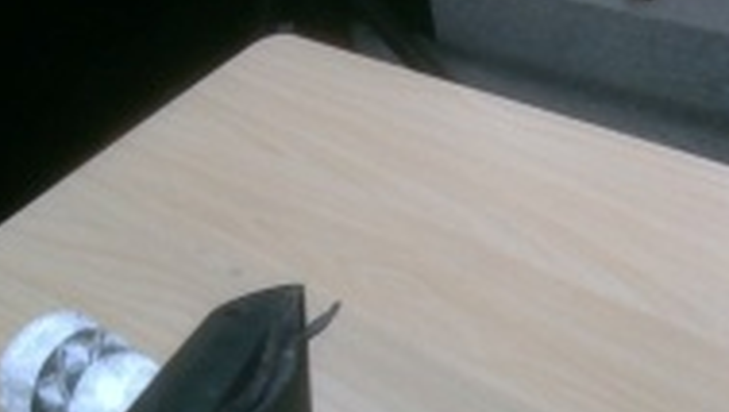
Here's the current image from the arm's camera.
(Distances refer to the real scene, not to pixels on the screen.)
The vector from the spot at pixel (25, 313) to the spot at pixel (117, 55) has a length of 3.0 ft.
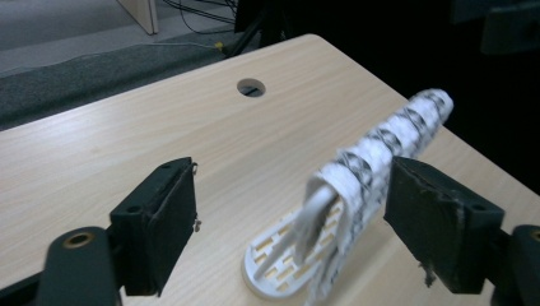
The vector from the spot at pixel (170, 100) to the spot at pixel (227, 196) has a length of 0.6 ft.
